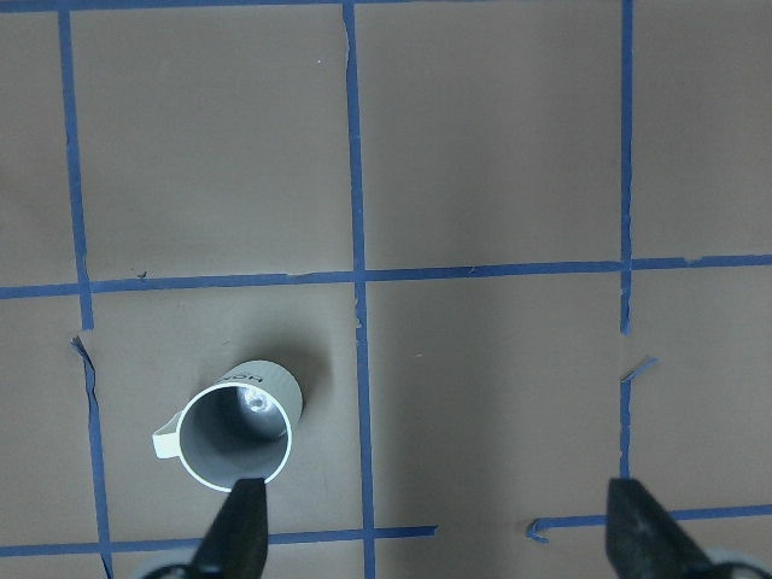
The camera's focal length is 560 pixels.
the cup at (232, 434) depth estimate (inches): 19.4
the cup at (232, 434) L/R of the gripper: left
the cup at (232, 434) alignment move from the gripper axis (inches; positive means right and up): (-6.0, -4.2)
